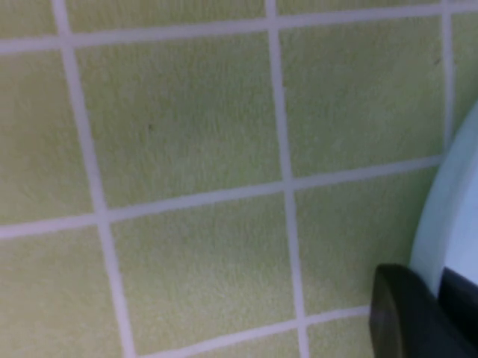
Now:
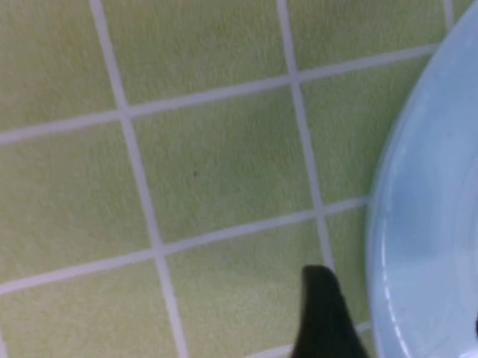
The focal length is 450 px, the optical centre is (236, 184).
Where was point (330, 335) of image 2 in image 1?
on the gripper
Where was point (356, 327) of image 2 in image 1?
on the gripper
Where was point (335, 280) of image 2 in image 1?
on the gripper
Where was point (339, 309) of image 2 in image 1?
on the gripper
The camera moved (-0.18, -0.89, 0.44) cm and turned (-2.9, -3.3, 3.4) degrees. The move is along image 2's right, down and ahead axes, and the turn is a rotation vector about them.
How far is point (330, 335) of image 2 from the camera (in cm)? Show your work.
Match in image 1: it moves with the camera, so can't triangulate
Estimated depth ≈ 8.1 cm
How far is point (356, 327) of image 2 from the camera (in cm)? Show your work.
Match in image 1: it moves with the camera, so can't triangulate
Estimated depth ≈ 8.2 cm
